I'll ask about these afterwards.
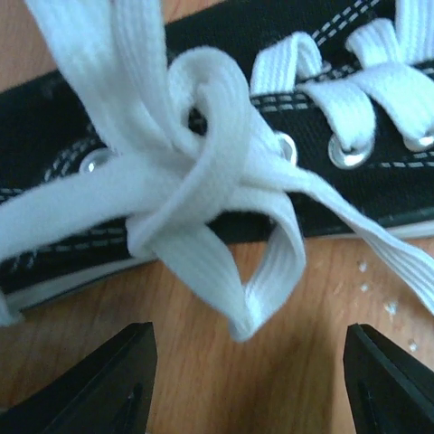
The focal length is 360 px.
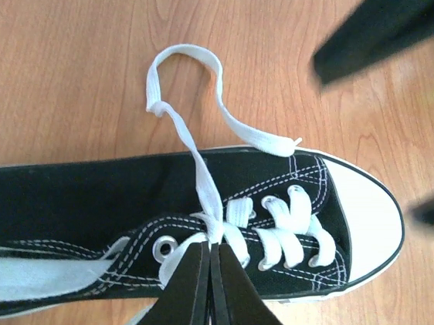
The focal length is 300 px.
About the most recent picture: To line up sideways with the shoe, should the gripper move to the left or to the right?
Left
